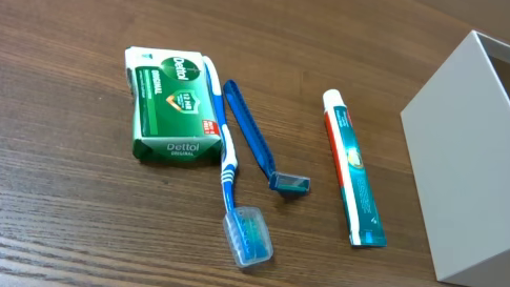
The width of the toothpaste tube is 0.02 m.
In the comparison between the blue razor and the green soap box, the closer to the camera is the green soap box.
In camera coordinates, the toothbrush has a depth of 0.24 m.
